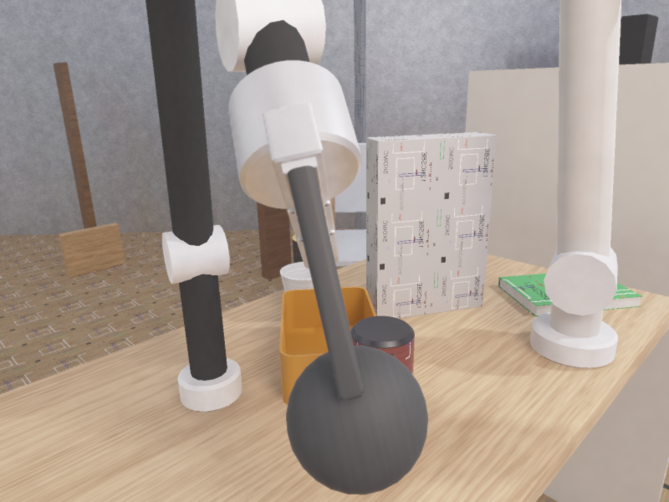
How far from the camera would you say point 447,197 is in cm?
76.0

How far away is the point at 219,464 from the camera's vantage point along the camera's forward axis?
0.499 meters

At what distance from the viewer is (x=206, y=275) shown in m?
0.545

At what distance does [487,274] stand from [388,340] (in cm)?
55.5

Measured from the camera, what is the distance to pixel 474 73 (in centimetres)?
122.4

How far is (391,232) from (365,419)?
564 mm

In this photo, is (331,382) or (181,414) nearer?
(331,382)

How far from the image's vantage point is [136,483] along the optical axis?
1.569ft

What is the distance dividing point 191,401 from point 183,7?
416 mm

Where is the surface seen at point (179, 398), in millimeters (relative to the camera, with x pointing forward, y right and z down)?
(608, -191, 182)

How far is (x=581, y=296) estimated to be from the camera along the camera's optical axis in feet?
2.064

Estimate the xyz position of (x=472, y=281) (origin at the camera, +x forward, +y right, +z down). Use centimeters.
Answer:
(81.9, 23.0, 5.1)

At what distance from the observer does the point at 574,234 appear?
62.6cm

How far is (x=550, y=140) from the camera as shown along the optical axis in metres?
1.132

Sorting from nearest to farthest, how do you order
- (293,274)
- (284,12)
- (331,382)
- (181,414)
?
1. (331,382)
2. (284,12)
3. (181,414)
4. (293,274)

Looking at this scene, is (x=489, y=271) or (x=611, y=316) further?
(x=489, y=271)

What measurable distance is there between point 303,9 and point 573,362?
556 millimetres
